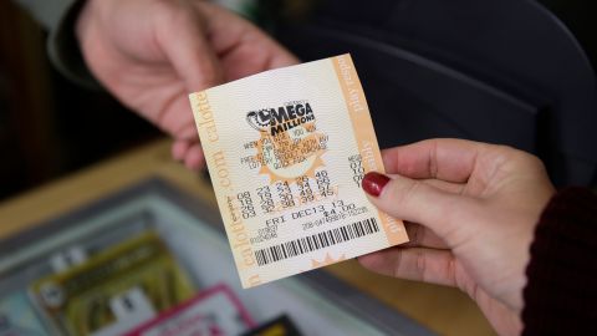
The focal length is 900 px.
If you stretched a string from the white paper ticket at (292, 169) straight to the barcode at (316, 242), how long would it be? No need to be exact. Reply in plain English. About 4cm apart.
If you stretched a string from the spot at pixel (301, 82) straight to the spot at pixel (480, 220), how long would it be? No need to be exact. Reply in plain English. About 11cm apart.
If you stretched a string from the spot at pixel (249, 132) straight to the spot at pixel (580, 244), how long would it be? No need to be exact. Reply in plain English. About 17cm apart.
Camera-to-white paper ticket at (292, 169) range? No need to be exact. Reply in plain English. I'd estimate 45cm.
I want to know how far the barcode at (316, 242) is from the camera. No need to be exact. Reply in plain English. About 45cm.
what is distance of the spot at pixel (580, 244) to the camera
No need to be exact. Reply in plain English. 40cm, roughly.
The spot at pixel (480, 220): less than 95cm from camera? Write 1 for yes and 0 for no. 1
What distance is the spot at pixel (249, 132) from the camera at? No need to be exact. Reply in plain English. 45cm from the camera.
